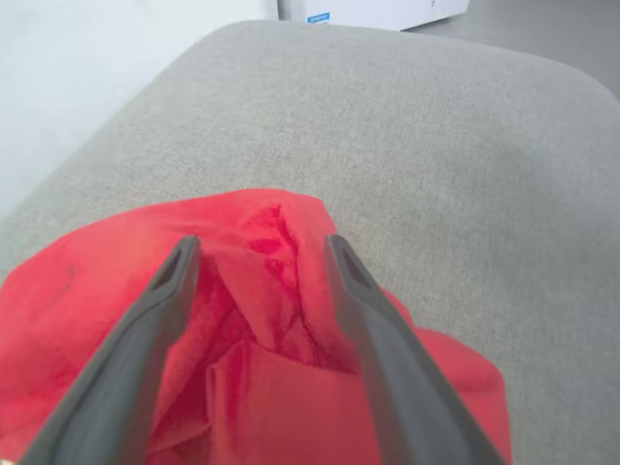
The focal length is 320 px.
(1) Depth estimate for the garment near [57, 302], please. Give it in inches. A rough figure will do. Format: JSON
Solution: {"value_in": 5}
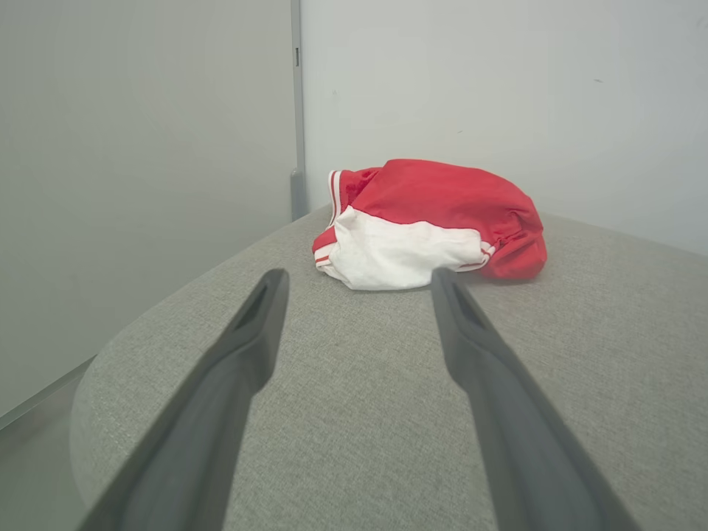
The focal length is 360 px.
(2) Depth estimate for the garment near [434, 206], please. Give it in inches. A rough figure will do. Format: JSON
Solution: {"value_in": 13}
